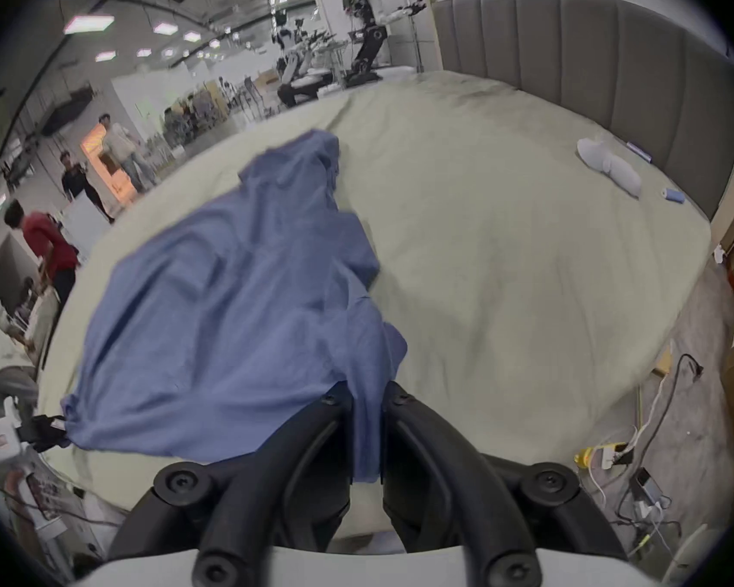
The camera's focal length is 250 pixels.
Query: Is pixel (172, 428) more distant from the camera than 28 cm?
Result: no
Query: Is pixel (563, 228) more distant from the camera than 39 cm?
Result: no
Query: Is pixel (293, 123) more distant from the camera than 40 cm?
Result: yes
Query: Is pixel (220, 130) more distant from the camera than 200 cm?
Result: yes
Query: Is pixel (393, 268) more distant from the camera than 33 cm?
Result: no
Query: Is pixel (183, 309) more distant from the camera than 50 cm?
Result: no
Query: Check whether the distance from the camera to pixel (259, 250) is below 10 cm.
Result: no
Query: Give the 3D distance separating pixel (220, 130) and pixel (259, 250).
Result: 562.6 cm
